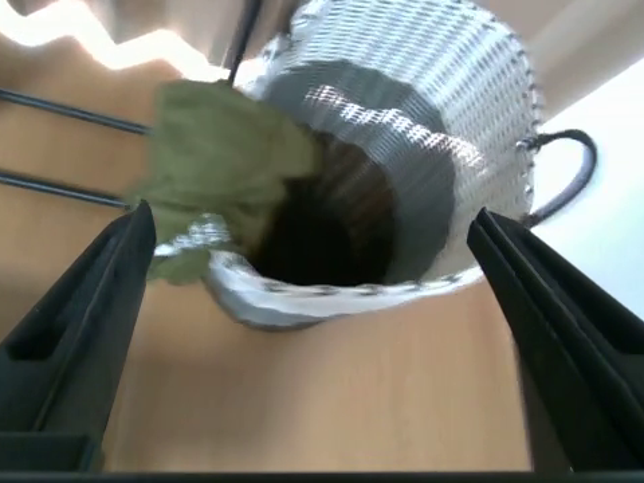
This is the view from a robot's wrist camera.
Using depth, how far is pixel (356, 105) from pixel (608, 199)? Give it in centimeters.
58.4 centimeters

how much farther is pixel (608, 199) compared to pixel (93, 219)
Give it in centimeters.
22.0 centimeters

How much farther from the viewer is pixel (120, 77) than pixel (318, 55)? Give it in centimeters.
19.7 centimeters

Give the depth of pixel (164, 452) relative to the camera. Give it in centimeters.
66.2 centimeters

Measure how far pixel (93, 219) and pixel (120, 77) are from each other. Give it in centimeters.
30.4 centimeters

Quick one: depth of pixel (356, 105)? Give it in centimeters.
75.3 centimeters

